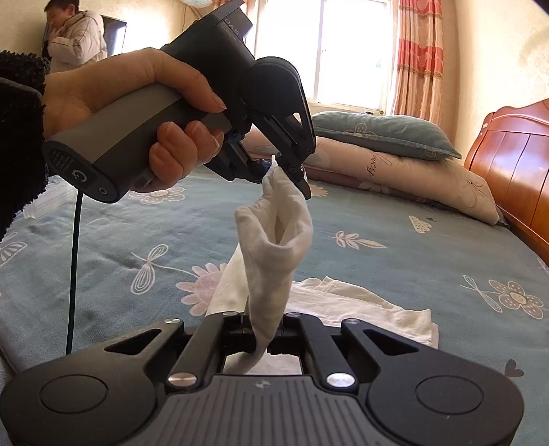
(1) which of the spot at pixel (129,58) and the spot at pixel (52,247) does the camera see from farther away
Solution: the spot at pixel (52,247)
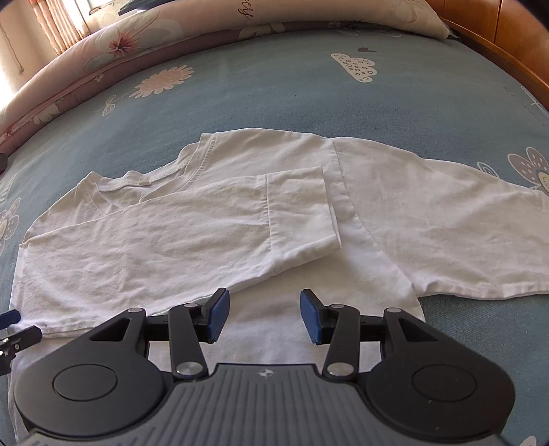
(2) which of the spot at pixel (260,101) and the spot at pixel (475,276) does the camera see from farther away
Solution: the spot at pixel (260,101)
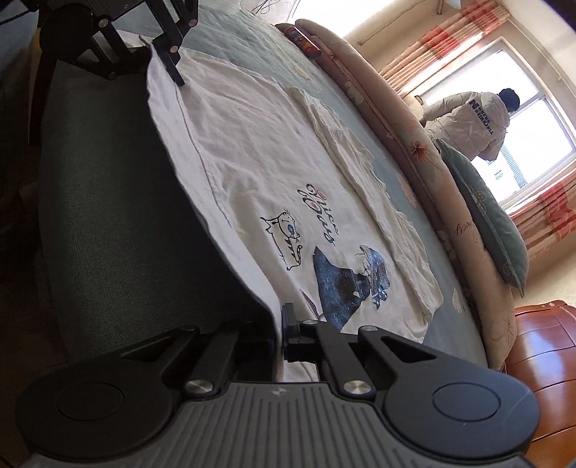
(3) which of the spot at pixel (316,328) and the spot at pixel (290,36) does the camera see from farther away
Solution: the spot at pixel (290,36)
